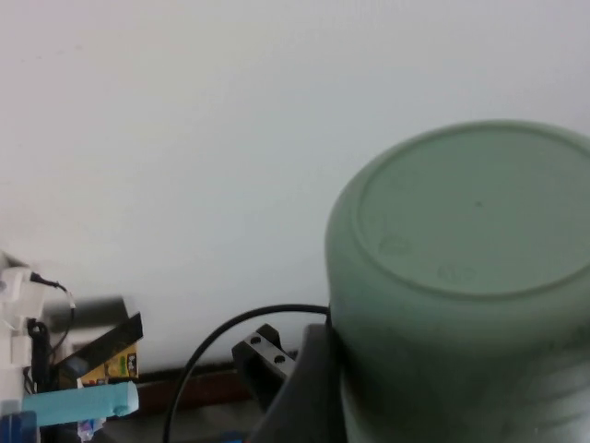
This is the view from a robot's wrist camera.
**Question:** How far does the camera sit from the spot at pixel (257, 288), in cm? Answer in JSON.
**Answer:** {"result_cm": 133}

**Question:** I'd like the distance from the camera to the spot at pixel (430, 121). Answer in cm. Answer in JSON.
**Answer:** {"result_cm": 80}

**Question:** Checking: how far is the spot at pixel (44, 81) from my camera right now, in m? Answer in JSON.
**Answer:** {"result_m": 0.59}

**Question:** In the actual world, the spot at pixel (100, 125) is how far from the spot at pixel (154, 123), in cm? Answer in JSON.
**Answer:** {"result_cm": 6}

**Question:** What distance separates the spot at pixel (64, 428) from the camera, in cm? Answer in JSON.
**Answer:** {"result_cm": 118}

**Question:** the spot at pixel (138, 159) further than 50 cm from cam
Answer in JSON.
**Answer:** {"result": true}

